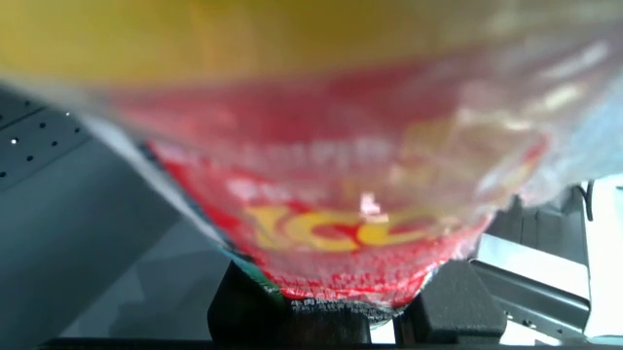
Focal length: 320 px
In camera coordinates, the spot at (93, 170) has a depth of 12.3 inches.
